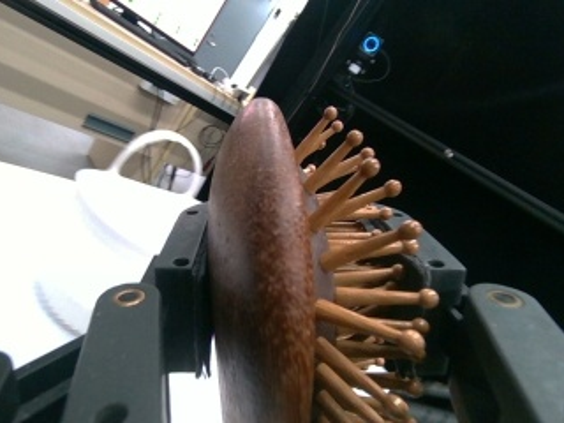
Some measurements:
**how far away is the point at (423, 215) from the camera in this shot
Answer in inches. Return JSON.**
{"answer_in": 54.0}

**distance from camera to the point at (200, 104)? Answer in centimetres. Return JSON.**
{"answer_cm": 133.6}

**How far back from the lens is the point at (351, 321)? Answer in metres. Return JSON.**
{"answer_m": 0.080}

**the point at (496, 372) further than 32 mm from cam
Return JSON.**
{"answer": true}

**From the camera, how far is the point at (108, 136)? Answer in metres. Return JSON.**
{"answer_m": 1.525}

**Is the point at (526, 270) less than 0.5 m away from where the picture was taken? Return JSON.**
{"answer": false}

